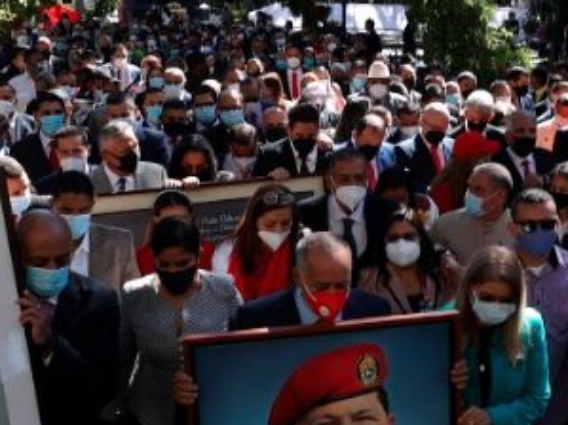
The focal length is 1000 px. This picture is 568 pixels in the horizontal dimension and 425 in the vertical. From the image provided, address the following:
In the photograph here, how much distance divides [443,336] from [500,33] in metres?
13.0

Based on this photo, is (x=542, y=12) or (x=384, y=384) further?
(x=542, y=12)

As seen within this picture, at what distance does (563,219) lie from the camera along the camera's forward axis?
20.4 feet

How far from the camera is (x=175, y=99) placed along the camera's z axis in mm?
9813

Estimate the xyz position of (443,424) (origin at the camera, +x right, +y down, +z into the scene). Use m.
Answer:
(0.59, 0.79, 3.63)

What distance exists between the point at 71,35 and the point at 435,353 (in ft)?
72.1

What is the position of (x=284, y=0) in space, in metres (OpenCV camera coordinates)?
(0.02, -4.87, 23.57)

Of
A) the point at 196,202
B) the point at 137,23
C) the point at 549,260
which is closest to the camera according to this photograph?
the point at 549,260

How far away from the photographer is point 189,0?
3732cm

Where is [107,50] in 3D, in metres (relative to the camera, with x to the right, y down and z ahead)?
(-3.03, -2.78, 17.57)

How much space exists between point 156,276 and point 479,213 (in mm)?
2167

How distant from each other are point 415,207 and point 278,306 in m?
2.61

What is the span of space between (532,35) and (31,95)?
24264 millimetres

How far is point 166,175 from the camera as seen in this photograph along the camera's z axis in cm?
753

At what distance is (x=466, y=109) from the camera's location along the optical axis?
351 inches

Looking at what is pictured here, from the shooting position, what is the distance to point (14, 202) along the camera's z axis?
18.3 feet

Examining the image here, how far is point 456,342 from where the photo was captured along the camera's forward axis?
3.59 metres

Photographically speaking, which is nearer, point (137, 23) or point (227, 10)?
point (137, 23)

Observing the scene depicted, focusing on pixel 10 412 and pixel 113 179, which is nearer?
pixel 10 412

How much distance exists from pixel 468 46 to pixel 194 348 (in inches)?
505

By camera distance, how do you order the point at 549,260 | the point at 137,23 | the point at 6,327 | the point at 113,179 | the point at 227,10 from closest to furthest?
the point at 6,327 → the point at 549,260 → the point at 113,179 → the point at 137,23 → the point at 227,10

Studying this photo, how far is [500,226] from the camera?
5701mm

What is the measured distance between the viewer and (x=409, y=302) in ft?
15.8
